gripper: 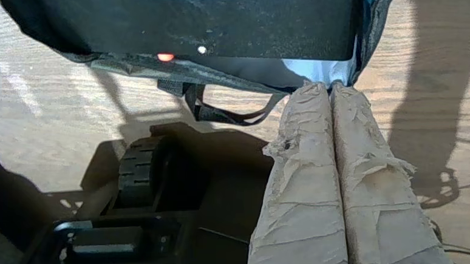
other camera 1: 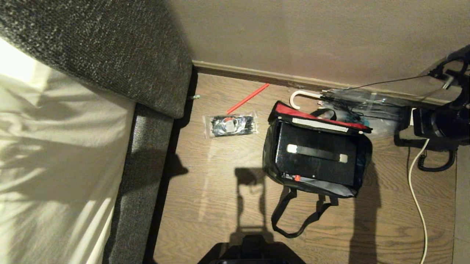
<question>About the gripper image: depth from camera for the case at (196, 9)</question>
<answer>32.6 centimetres</answer>
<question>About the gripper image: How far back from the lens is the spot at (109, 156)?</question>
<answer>77.1 centimetres</answer>
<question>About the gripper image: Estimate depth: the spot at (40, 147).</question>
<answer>78.2 centimetres</answer>
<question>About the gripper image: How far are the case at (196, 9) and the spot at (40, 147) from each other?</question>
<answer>57.5 centimetres</answer>
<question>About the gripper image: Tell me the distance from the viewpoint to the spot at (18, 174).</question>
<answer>86.8 centimetres</answer>
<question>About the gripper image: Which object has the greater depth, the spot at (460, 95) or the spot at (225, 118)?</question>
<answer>the spot at (225, 118)</answer>
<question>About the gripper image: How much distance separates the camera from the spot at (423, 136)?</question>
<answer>59.8 centimetres</answer>
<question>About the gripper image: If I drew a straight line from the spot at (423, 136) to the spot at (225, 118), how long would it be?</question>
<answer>32.2 centimetres</answer>
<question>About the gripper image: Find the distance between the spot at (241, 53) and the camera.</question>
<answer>35.4 centimetres</answer>
